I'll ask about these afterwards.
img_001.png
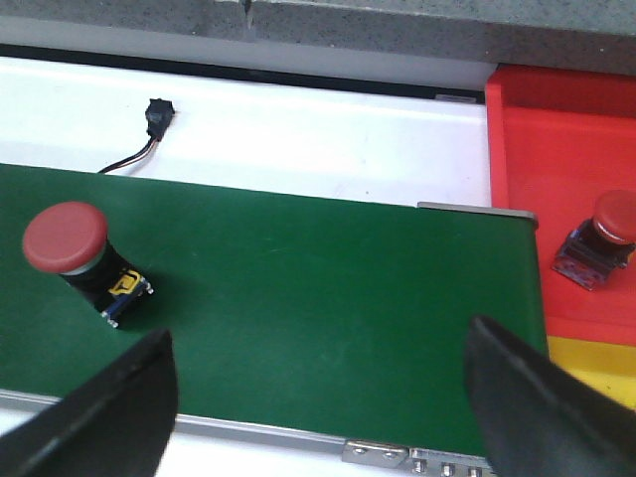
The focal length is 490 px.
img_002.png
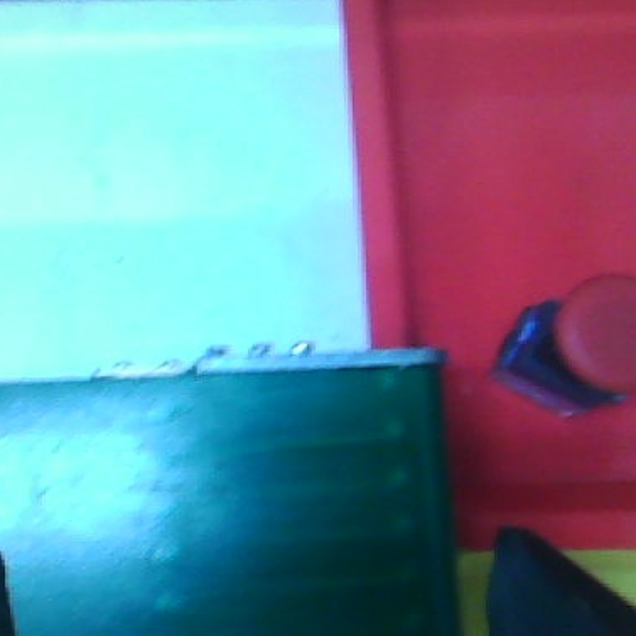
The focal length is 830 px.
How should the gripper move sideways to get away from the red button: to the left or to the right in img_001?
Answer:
right
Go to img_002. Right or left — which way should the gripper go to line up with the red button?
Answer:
right
